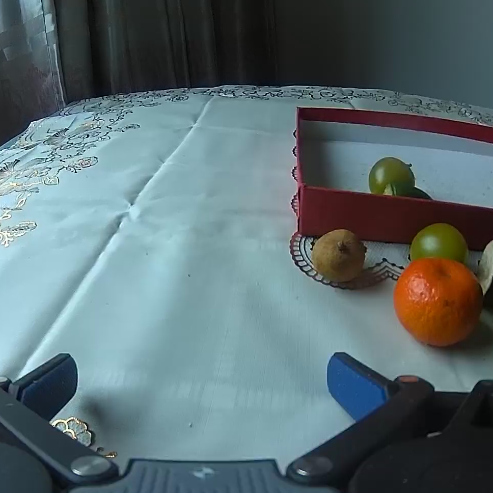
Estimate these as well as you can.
In image terms, the vertical direction the small brown fruit at pixel x=339, y=253 must move to reach the shallow red cardboard tray at pixel x=469, y=166 is up.
Distance to the camera of the big orange tangerine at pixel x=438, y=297, compared with the shallow red cardboard tray at pixel x=469, y=166: closer.
Along the image's vertical axis, the big orange tangerine is displaced from the shallow red cardboard tray at pixel x=469, y=166 in this direction: down.
the shallow red cardboard tray at pixel x=469, y=166 is the destination; in depth from the camera, the small brown fruit at pixel x=339, y=253 goes farther
The horizontal direction the small brown fruit at pixel x=339, y=253 must move in the image to reach the big orange tangerine is right.
The side of the image the small brown fruit at pixel x=339, y=253 must move toward to reach the shallow red cardboard tray at pixel x=469, y=166 is the right.
For the small brown fruit at pixel x=339, y=253 to get to the green tomato at pixel x=441, y=239, it must be dragged across the image to the right.
the shallow red cardboard tray at pixel x=469, y=166 is the destination; in depth from the camera, the green tomato at pixel x=441, y=239 goes farther
